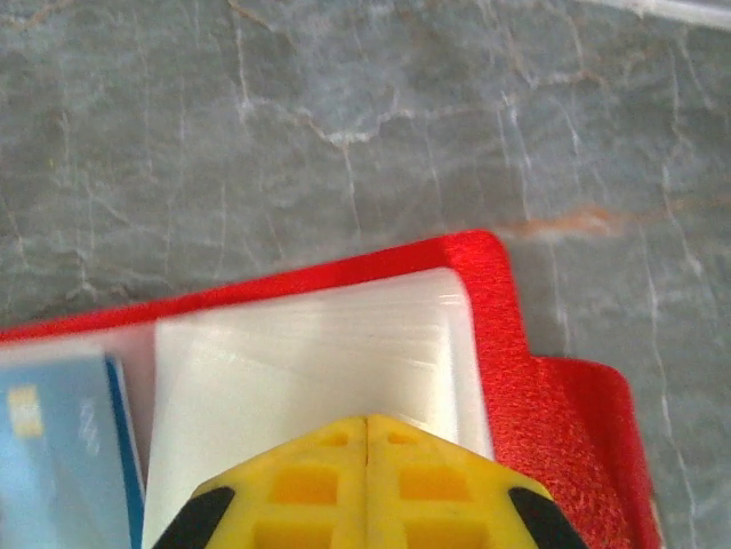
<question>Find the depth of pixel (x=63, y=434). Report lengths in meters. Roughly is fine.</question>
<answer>roughly 0.10 meters</answer>
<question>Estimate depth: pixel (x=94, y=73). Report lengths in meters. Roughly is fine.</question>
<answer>roughly 0.12 meters</answer>
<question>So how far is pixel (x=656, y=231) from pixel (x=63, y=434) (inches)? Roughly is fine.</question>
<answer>roughly 5 inches</answer>
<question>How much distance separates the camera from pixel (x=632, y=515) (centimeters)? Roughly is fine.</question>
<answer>roughly 9 centimeters</answer>
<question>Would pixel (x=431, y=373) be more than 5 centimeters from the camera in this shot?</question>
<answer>yes</answer>
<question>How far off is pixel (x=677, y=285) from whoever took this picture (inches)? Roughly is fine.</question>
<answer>roughly 4 inches</answer>
